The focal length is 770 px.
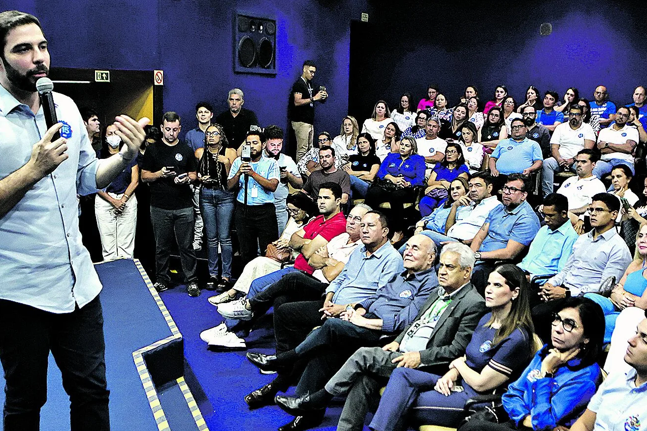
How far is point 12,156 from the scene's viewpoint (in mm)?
2046

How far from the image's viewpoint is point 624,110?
8882 millimetres

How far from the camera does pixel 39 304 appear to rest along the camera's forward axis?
2.02 metres

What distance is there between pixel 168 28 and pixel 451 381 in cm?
575

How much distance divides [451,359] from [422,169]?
4.73 m

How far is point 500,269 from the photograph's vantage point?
3472 mm

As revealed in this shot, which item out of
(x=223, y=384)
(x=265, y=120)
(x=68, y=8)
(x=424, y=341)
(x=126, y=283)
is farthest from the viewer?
(x=265, y=120)

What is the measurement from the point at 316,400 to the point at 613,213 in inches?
83.3

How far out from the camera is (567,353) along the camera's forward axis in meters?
2.94

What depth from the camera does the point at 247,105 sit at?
930cm

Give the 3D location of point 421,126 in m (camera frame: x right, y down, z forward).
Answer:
(1.22, -1.10, 9.71)

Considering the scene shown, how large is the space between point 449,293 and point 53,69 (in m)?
4.58

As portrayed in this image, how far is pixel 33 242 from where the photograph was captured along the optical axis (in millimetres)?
2033

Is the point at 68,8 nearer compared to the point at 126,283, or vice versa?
the point at 126,283

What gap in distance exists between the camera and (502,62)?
12.2 metres

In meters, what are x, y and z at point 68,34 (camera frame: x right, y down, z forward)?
(-2.24, -1.59, 6.94)

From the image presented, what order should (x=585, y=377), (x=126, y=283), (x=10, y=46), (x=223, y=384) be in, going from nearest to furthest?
1. (x=10, y=46)
2. (x=585, y=377)
3. (x=223, y=384)
4. (x=126, y=283)

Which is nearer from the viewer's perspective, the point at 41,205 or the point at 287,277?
the point at 41,205

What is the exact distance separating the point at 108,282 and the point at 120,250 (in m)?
1.34

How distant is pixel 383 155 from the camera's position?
9039mm

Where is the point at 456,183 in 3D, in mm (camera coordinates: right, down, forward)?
(1106, -265, 6463)

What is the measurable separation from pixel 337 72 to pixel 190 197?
4680mm

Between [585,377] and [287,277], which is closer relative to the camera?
[585,377]
